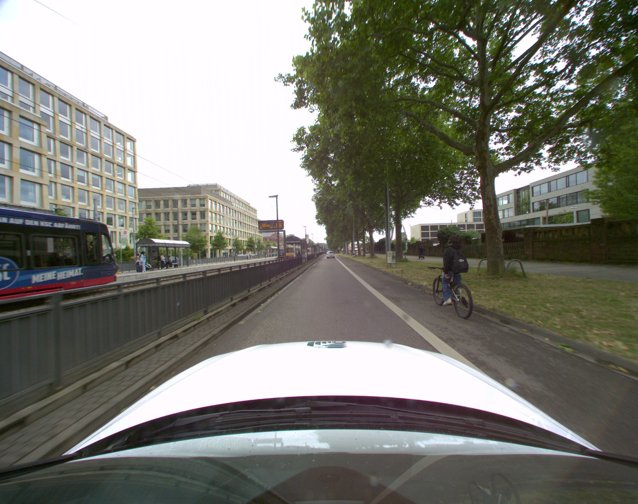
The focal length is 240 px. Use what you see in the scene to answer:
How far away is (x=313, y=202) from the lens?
36.9m

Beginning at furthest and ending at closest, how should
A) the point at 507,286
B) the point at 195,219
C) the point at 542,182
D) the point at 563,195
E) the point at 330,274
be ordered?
the point at 195,219, the point at 542,182, the point at 563,195, the point at 330,274, the point at 507,286

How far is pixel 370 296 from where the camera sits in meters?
7.82

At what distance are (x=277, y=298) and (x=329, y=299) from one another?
71.3 inches

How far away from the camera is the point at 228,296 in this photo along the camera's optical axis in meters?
6.32

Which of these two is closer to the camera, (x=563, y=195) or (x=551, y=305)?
(x=551, y=305)

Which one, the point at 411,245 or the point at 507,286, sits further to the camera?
the point at 411,245

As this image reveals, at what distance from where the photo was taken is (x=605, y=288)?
680cm

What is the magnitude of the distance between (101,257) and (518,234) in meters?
29.3

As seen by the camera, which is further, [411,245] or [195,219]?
[195,219]

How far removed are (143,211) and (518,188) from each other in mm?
105670

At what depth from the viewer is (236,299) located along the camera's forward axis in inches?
269

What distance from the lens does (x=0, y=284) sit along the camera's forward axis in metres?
7.65

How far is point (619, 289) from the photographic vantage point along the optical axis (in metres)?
6.68

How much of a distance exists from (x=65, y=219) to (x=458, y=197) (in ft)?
86.2

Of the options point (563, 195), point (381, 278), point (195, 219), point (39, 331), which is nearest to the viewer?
point (39, 331)

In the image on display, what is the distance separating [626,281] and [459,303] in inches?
267

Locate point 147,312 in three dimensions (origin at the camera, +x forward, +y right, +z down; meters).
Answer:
(3.54, -2.61, 0.91)

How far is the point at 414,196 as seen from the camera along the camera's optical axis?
2399cm

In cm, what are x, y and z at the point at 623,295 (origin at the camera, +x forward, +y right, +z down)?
(604, 758, 112)

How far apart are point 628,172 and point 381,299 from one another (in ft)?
95.6

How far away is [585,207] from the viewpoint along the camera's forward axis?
4609 centimetres

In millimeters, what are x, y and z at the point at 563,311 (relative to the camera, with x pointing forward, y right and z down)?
(4935, 4961, 1243)
